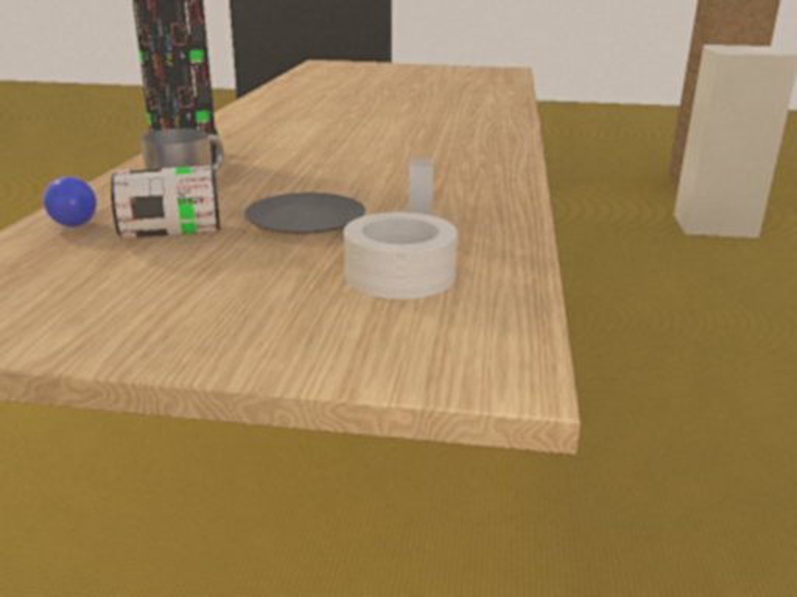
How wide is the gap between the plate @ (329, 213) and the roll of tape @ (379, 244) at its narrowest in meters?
0.072 m
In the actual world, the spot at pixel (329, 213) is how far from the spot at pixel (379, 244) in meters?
0.233 m
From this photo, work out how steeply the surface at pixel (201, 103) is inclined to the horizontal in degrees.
90°
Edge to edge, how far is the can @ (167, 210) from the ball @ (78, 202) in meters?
0.029 m
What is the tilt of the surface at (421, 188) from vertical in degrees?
0°
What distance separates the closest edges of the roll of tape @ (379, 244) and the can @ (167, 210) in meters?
0.165 m
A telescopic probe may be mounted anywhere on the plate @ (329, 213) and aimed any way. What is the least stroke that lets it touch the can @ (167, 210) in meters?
0.028 m
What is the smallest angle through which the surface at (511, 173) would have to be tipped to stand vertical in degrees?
90°
